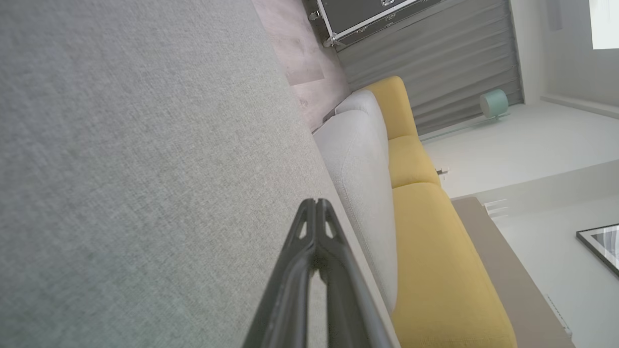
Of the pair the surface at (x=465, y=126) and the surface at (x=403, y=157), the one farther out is the surface at (x=465, y=126).
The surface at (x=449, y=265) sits 93.4 cm from the camera.
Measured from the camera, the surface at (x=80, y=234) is 9.5 cm away.
